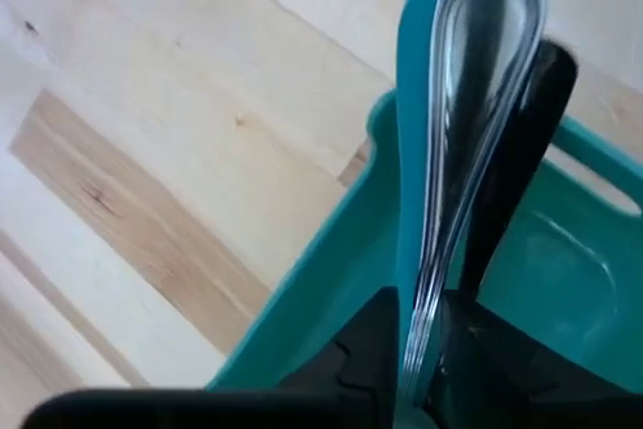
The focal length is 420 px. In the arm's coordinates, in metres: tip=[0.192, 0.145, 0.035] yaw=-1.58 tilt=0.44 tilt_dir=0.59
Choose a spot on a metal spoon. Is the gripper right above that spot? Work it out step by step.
Metal spoon: at (487, 31)
Spot straight below the gripper: (423, 307)
Gap right in the picture ~ 0.016 m
Gap up in the picture ~ 0.060 m
Picture right, in the arm's axes = (cos(yaw), sin(yaw)) = (cos(-1.58), sin(-1.58)) = (-0.009, -1.000)
Picture up, in the arm's axes = (-sin(yaw), cos(yaw)) = (1.000, -0.009)
Move = gap right * picture right + gap up * picture up = 0.016 * (-0.009, -1.000) + 0.060 * (1.000, -0.009) = (0.060, -0.017) m
Target = tip + move = (0.192, 0.145) + (0.060, -0.017) = (0.252, 0.128) m
Distance to move = sqrt(0.060**2 + (-0.017)**2) = 0.062 m
Lined up (within 0.02 m)? 0.062 >= 0.02, so no
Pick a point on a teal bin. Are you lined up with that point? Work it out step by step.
Teal bin: at (633, 290)
Spot straight below the gripper: (423, 307)
Gap right in the picture ~ 0.062 m
Gap up in the picture ~ 0.001 m
Picture right, in the arm's axes = (cos(yaw), sin(yaw)) = (cos(-1.58), sin(-1.58)) = (-0.009, -1.000)
Picture up, in the arm's axes = (-sin(yaw), cos(yaw)) = (1.000, -0.009)
Move = gap right * picture right + gap up * picture up = 0.062 * (-0.009, -1.000) + 0.001 * (1.000, -0.009) = (0.000, -0.062) m
Target = tip + move = (0.192, 0.145) + (0.000, -0.062) = (0.192, 0.083) m
Distance to move = sqrt(0.000**2 + (-0.062)**2) = 0.062 m
Lined up (within 0.02 m)? 0.062 >= 0.02, so no
